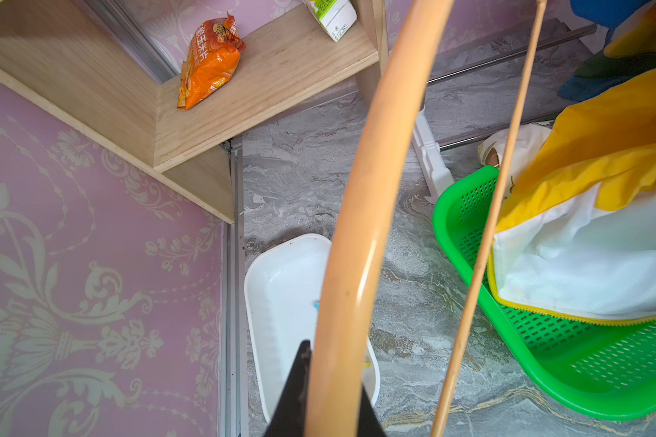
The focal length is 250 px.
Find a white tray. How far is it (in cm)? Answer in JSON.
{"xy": [284, 276], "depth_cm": 47.1}
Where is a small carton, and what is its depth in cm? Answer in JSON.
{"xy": [330, 6], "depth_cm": 33.5}
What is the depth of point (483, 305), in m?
0.29
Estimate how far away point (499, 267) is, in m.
0.33
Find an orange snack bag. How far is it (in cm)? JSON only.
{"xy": [217, 45], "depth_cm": 37.0}
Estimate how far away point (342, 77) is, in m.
0.36
